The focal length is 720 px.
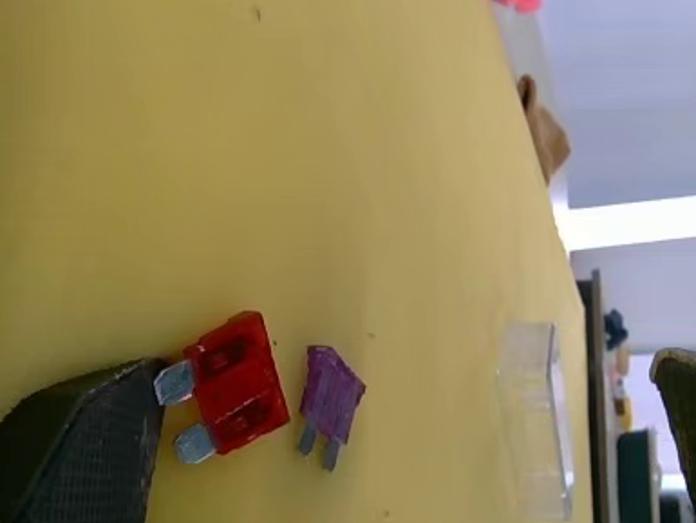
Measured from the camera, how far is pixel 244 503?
0.391 feet

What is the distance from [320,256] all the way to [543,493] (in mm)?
232

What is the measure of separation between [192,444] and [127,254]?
0.029m

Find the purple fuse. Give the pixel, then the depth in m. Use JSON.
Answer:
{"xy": [329, 397], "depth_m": 0.149}

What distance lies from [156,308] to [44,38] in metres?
0.040

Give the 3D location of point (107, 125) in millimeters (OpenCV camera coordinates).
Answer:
(-35, -20, 105)

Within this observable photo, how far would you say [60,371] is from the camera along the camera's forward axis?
0.290 ft

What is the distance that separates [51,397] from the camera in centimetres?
7.2

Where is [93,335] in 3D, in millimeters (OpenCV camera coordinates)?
(-34, 10, 94)

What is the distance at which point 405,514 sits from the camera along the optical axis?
19.4cm

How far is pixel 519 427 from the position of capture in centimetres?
33.1

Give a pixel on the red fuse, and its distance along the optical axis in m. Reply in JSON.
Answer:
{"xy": [230, 386], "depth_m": 0.107}

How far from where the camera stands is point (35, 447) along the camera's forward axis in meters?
0.064

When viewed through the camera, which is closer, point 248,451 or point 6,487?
point 6,487

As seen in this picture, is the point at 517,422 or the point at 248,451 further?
the point at 517,422

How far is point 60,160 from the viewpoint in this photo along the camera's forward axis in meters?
0.095

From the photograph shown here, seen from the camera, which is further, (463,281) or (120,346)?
(463,281)

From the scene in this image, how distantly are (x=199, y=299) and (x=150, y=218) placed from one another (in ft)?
0.054

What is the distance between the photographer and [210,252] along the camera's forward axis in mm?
124
